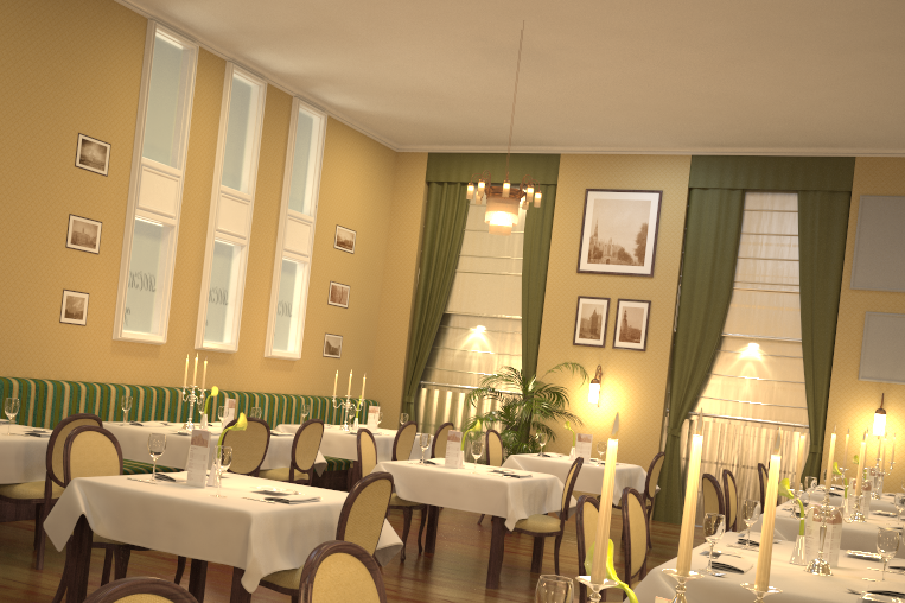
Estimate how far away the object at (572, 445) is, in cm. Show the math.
Endpoints: (568, 422), (574, 457)
True size ≈ 34.9 cm
Size in pixels = √((574 − 568)² + (457 − 422)²) = 36 px
Focal length ≈ 1050 px
Depth = focal length × true size / size in pixels = 1050 × 34.9 / 36 = 1017.9 cm
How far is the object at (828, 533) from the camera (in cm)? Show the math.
Endpoints: (819, 505), (818, 572)
True size ≈ 30.2 cm
Size in pixels = √((819 − 818)² + (572 − 505)²) = 67 px
Depth = focal length × true size / size in pixels = 1050 × 30.2 / 67 = 473.3 cm
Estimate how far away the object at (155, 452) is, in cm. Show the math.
Endpoints: (158, 432), (152, 480)
True size ≈ 23.7 cm
Size in pixels = √((158 − 152)² + (480 − 432)²) = 48 px
Depth = focal length × true size / size in pixels = 1050 × 23.7 / 48 = 518.4 cm
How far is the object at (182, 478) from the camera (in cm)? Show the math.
Endpoints: (153, 476), (206, 480)
True size ≈ 26.4 cm
Size in pixels = √((206 − 153)² + (480 − 476)²) = 53 px
Depth = focal length × true size / size in pixels = 1050 × 26.4 / 53 = 523.0 cm
